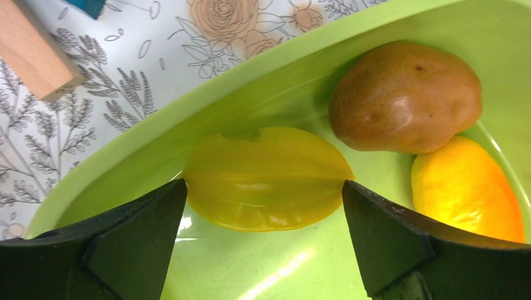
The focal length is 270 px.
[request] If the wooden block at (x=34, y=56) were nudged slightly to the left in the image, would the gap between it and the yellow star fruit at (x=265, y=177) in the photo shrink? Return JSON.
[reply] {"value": "no"}
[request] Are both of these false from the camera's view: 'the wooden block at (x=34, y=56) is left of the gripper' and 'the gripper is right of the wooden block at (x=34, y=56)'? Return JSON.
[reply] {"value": "no"}
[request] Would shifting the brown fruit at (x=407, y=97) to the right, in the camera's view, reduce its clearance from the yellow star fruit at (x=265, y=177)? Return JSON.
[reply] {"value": "no"}
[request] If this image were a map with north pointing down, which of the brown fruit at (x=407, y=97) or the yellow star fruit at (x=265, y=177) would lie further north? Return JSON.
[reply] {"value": "the yellow star fruit"}
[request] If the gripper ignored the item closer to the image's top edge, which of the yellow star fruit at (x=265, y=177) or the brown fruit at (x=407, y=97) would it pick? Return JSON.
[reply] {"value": "the yellow star fruit"}
